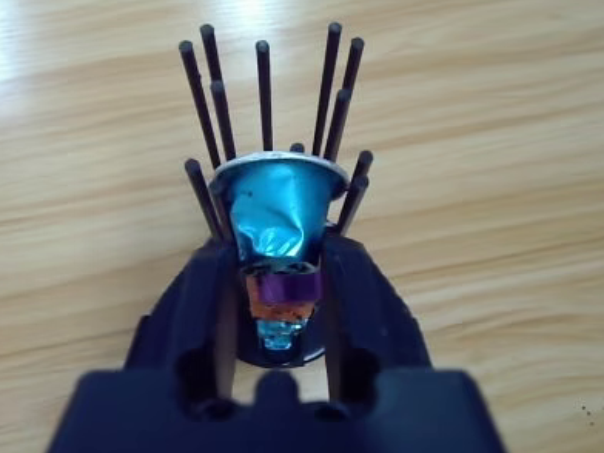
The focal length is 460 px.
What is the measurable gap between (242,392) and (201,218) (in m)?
0.12

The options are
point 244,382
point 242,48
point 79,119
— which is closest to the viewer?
point 244,382

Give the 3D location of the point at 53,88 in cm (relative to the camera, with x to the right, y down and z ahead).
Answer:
(-18.6, -10.3, 34.4)

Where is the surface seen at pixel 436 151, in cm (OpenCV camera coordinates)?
(9.8, -5.4, 34.7)

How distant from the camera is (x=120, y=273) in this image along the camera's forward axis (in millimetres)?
298

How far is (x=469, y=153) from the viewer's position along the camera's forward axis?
13.73 inches

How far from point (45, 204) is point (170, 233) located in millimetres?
90

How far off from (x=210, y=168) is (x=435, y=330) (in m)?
0.19

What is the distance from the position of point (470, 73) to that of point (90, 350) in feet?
1.12

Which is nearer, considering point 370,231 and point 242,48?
point 370,231

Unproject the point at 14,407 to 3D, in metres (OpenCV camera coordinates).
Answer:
(-0.177, 0.111, 0.263)

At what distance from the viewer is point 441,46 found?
38.0 cm

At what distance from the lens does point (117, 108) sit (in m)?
0.34

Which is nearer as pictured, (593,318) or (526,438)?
(526,438)

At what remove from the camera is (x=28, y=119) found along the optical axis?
333 mm

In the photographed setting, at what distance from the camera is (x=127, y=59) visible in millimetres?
357

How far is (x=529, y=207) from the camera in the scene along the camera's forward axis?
0.34m

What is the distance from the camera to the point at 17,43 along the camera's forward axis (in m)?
0.35

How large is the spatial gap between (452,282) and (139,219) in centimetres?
21.8

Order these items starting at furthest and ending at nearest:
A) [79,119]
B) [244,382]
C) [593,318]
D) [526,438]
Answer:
1. [79,119]
2. [593,318]
3. [526,438]
4. [244,382]

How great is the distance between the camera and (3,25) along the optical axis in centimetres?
36.1

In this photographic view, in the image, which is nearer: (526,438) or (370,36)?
(526,438)

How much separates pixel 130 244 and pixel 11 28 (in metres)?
0.21
